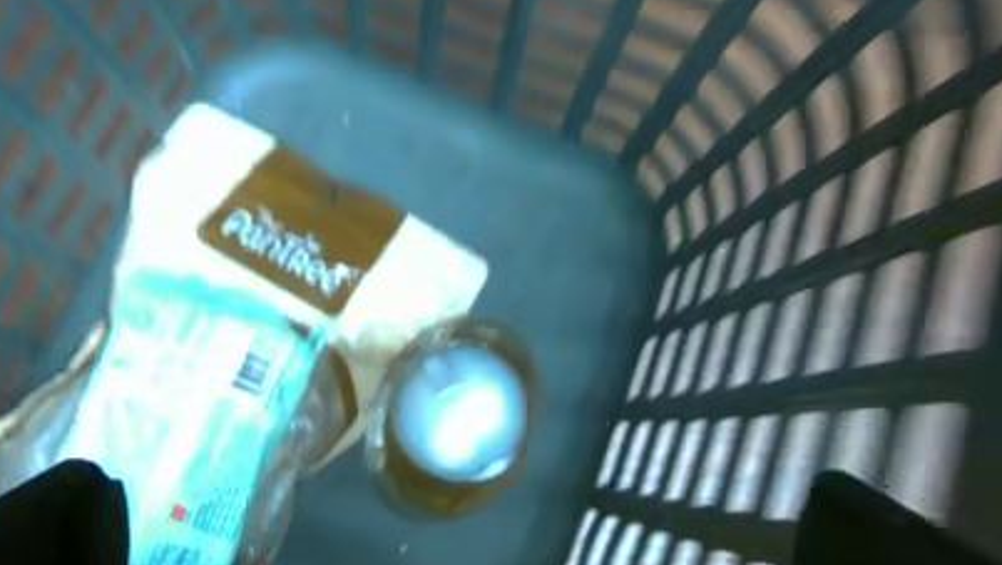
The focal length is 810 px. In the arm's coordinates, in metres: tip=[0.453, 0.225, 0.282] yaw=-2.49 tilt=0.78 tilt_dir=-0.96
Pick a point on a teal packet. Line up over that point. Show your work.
Teal packet: at (212, 444)
Spot straight below the gripper: (418, 497)
Error right in the image ~ -0.075 m
Error up in the image ~ 0.017 m
Image right, in the arm's axes = (cos(yaw), sin(yaw)) = (cos(-2.49), sin(-2.49)) = (-0.795, -0.606)
Image up, in the arm's axes = (-sin(yaw), cos(yaw)) = (0.606, -0.795)
Move = error right * image right + error up * image up = -0.075 * (-0.795, -0.606) + 0.017 * (0.606, -0.795) = (0.070, 0.032) m
New position = tip + move = (0.453, 0.225) + (0.070, 0.032) = (0.523, 0.257) m
Length of the move = sqrt(0.070**2 + 0.032**2) = 0.077 m
Already lined up (within 0.02 m)? 0.077 >= 0.02, so no
